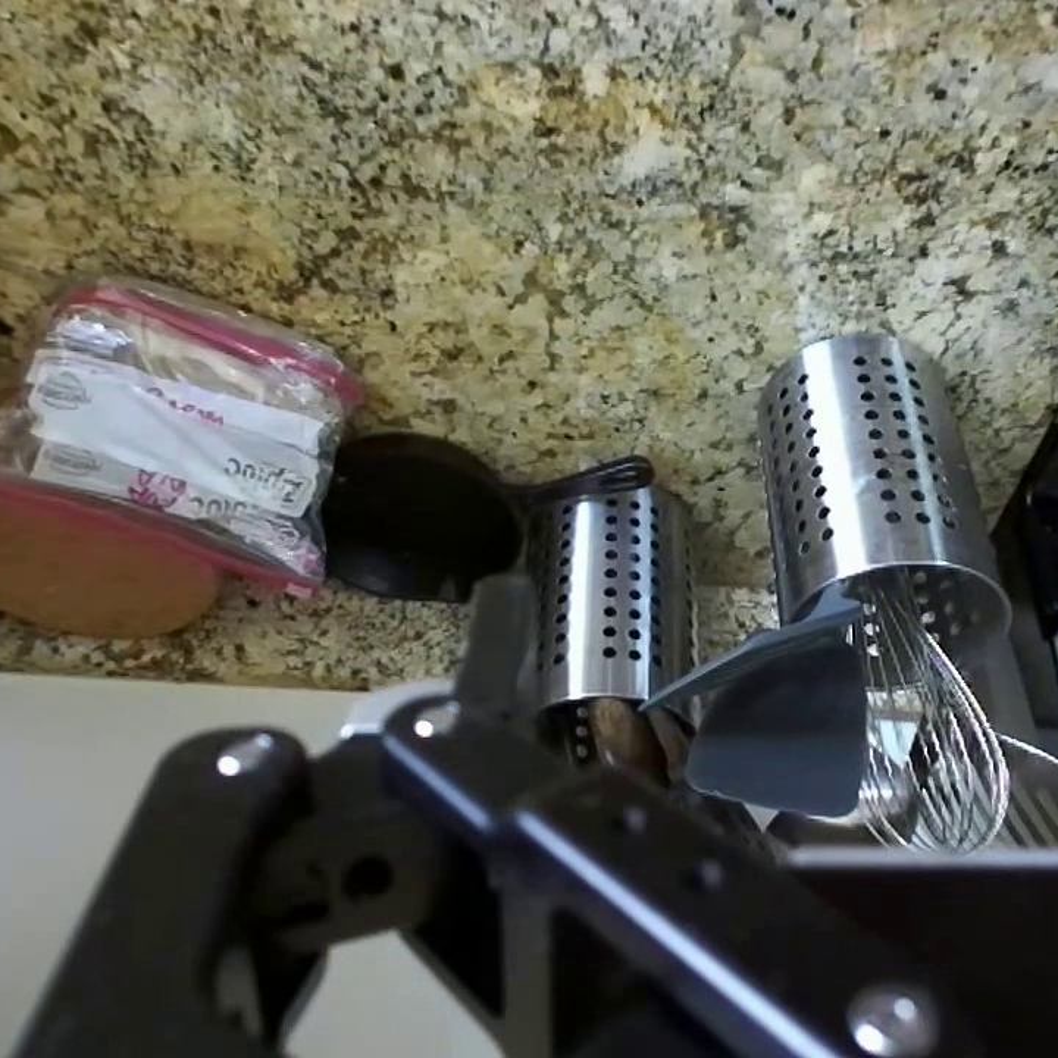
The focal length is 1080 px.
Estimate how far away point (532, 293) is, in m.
0.63
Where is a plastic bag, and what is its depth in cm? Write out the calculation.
Location: (175, 416)
Endpoints: (133, 529), (204, 301)
Span in pixels = √((204 − 133)² + (529 − 301)²) = 239 px
True span ≈ 13.9 cm
Depth = focal length × true span ÷ span in pixels = 1080 × 13.9 ÷ 239 = 62.8 cm
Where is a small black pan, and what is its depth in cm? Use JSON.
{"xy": [423, 516], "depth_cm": 74.1}
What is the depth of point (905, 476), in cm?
57.4
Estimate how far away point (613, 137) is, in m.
0.56
